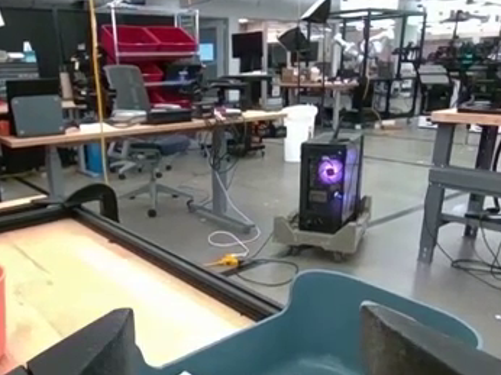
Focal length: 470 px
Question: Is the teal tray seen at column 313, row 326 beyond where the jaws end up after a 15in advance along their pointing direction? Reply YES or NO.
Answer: NO

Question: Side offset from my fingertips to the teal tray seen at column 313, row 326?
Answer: 8.4cm to the right or so.

